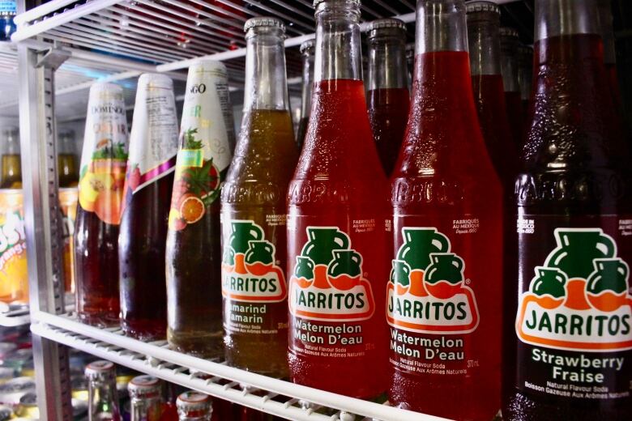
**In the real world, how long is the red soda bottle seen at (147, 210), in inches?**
8.7 in

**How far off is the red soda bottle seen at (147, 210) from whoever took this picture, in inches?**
26.1 in

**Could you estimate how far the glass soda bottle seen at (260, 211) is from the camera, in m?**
0.557 m

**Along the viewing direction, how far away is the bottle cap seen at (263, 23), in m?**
0.568 m

